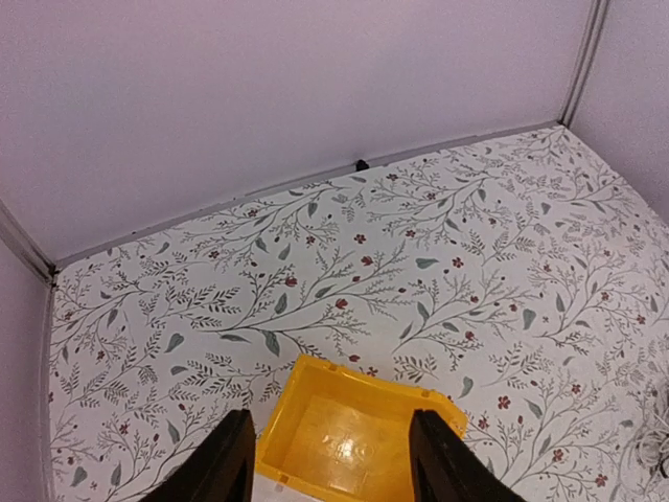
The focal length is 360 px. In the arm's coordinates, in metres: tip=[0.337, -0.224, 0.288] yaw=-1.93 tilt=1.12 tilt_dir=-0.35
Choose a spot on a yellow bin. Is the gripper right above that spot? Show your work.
Yellow bin: at (332, 443)
Spot straight below the gripper: (337, 470)
Offset right in the picture ≈ -0.006 m
Offset up in the picture ≈ 0.029 m
Picture right, in the arm's axes = (cos(yaw), sin(yaw)) = (cos(-1.93), sin(-1.93)) = (-0.352, -0.936)
Picture up, in the arm's axes = (-sin(yaw), cos(yaw)) = (0.936, -0.352)
Move = offset right × picture right + offset up × picture up = -0.006 × (-0.352, -0.936) + 0.029 × (0.936, -0.352) = (0.029, -0.005) m
New position = tip + move = (0.337, -0.224) + (0.029, -0.005) = (0.366, -0.229) m
Length of the move = √(0.029² + (-0.005)²) = 0.029 m
Lined up (within 0.02 m)? 0.029 ≥ 0.02, so no
